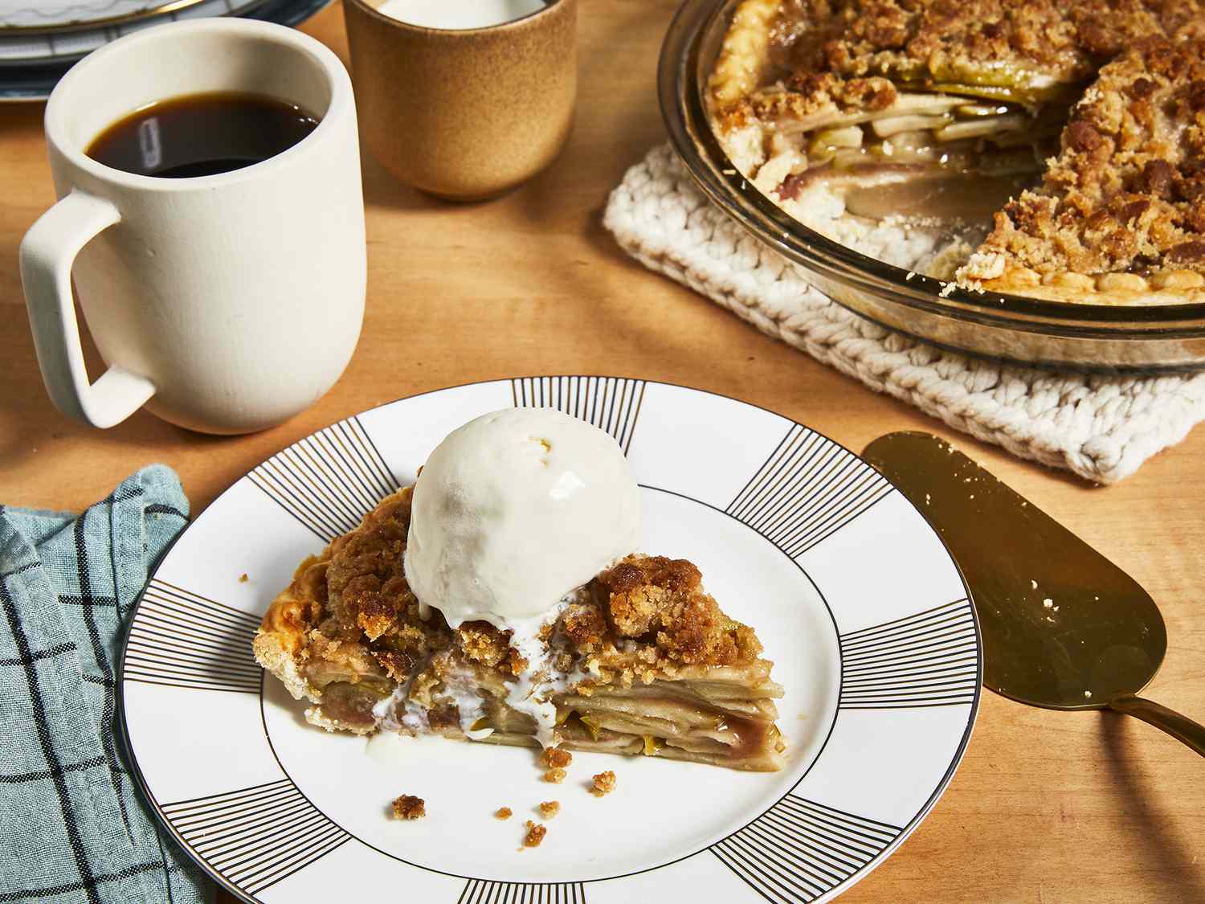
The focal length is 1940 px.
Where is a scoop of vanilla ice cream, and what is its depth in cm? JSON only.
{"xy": [518, 515], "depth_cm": 45.3}
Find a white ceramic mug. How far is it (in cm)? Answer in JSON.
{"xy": [202, 243], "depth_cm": 48.3}
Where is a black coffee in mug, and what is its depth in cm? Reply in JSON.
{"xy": [202, 135], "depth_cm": 52.8}
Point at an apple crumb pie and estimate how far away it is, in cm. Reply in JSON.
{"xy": [511, 697], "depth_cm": 46.2}
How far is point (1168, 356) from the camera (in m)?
0.541
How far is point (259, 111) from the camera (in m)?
0.532
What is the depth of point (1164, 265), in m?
0.569
